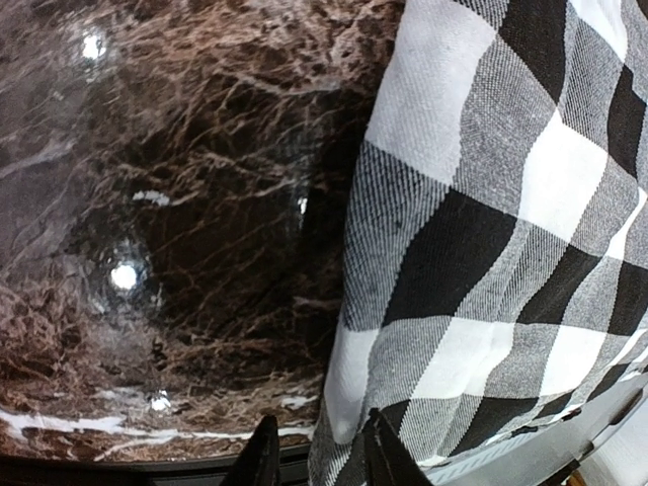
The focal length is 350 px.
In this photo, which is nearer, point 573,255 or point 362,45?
point 362,45

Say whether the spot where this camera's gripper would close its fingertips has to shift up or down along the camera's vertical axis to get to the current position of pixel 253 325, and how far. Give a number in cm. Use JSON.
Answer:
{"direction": "up", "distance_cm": 3.1}

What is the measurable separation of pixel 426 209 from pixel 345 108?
29mm

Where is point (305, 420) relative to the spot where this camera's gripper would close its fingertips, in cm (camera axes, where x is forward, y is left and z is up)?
(3.1, 0.6, -1.5)

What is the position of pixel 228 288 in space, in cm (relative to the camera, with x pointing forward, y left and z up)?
(8.7, 2.2, -1.1)

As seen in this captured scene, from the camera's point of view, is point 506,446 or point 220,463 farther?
point 506,446

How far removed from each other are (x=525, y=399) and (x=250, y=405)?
0.438 ft

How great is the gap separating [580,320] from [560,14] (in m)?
0.136

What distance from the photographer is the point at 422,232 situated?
0.260 feet

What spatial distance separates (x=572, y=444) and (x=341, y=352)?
0.594 metres

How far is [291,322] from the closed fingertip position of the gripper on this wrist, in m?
0.033

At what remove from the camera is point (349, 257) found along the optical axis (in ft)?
0.259

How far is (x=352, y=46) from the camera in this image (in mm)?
68

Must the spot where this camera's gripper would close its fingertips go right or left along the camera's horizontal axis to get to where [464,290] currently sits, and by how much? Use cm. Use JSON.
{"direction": "right", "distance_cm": 4.2}

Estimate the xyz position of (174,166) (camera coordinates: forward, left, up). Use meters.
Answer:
(0.070, 0.030, 0.017)

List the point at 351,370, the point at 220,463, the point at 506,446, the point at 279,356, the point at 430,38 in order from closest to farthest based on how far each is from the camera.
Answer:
the point at 430,38 → the point at 351,370 → the point at 279,356 → the point at 220,463 → the point at 506,446

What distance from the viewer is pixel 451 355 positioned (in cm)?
10.9

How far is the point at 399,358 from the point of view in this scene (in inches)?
3.90

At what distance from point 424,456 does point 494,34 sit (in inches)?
6.49

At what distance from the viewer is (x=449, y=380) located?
114 mm

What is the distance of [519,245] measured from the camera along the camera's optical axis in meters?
0.096

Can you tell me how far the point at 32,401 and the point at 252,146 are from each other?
0.117 m

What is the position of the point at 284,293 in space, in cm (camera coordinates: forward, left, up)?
(9.3, 0.8, -1.3)

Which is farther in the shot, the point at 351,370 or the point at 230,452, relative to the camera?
the point at 230,452

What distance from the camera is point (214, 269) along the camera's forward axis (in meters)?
0.084

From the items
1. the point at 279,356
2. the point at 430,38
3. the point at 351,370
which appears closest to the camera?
the point at 430,38

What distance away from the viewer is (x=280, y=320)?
97mm
